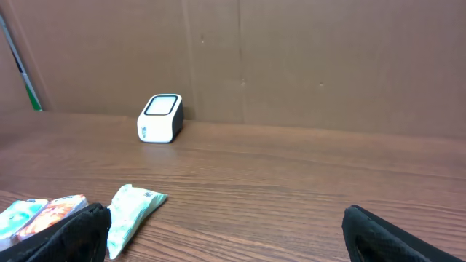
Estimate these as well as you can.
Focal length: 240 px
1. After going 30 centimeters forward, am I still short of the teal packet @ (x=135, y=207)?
No.
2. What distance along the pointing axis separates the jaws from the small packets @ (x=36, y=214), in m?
0.179 meters.
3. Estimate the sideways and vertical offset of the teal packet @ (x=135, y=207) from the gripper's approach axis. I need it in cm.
13.7 centimeters to the left, 16.8 centimeters down.
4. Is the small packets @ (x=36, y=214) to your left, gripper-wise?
Yes.
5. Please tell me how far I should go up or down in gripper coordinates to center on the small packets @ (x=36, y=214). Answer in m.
0.176 meters down.
